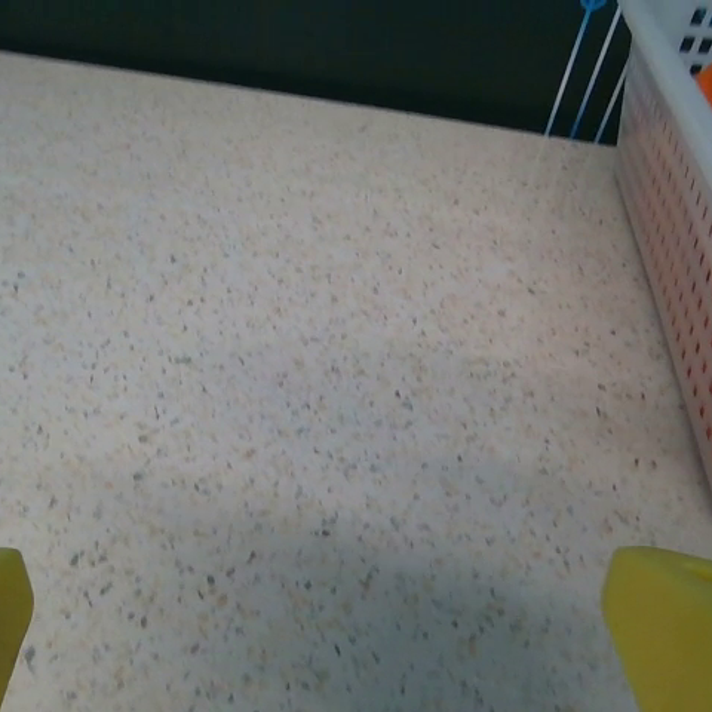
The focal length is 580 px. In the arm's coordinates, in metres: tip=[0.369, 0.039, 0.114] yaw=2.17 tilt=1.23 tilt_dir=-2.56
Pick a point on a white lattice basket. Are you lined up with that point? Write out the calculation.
White lattice basket: at (705, 297)
Where the gripper would land if lowered vertically: below the image
Gap right in the image ≈ 0.152 m
Gap up in the image ≈ 0.130 m
Image right, in the arm's axes = (cos(yaw), sin(yaw)) = (cos(2.17), sin(2.17)) = (-0.564, 0.826)
Image up, in the arm's axes = (-sin(yaw), cos(yaw)) = (-0.826, -0.564)
Move = gap right × image right + gap up × image up = 0.152 × (-0.564, 0.826) + 0.130 × (-0.826, -0.564) = (-0.193, 0.052) m
Goal = tip + move = (0.369, 0.039) + (-0.193, 0.052) = (0.176, 0.091) m
Length of the move = √((-0.193)² + 0.052²) = 0.200 m
Lined up (within 0.02 m)? 0.200 ≥ 0.02, so no
